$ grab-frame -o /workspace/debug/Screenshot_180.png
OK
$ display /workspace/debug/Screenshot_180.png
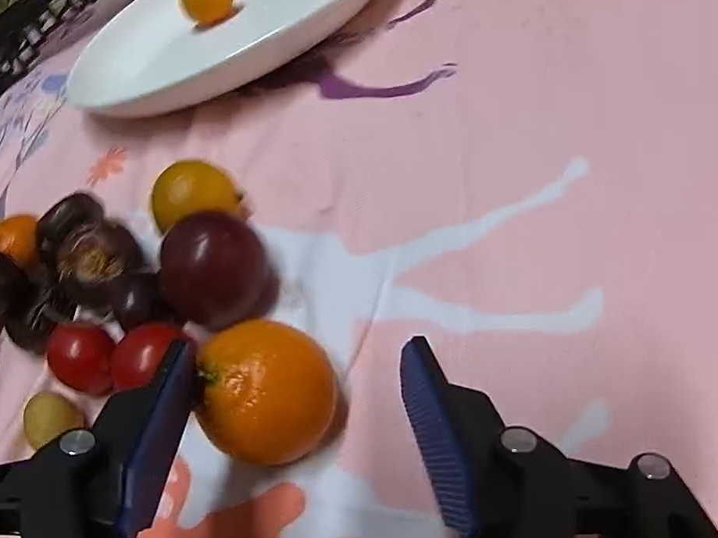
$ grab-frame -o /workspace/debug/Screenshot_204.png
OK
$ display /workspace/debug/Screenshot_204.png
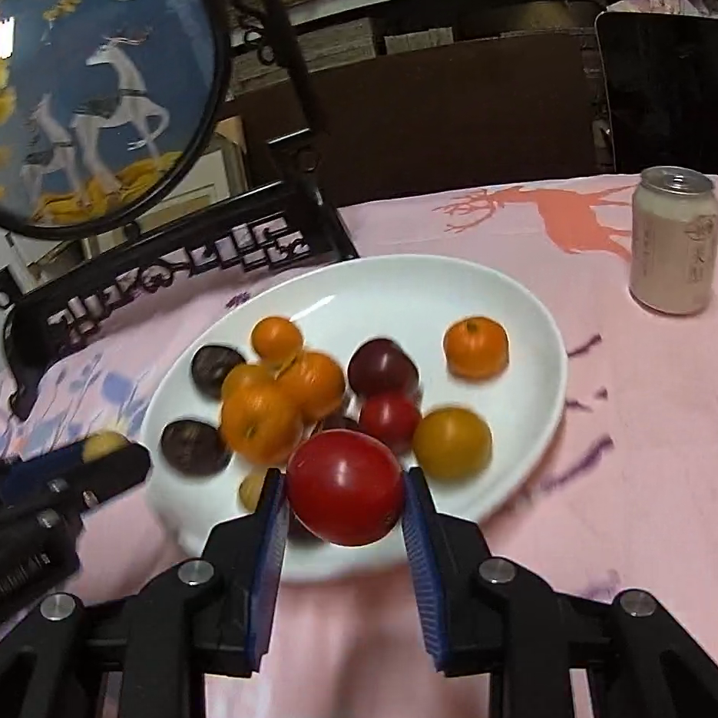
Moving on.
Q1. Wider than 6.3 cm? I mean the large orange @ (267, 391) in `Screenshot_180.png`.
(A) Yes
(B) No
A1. B

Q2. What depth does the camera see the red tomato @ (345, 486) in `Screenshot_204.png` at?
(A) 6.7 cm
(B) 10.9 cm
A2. B

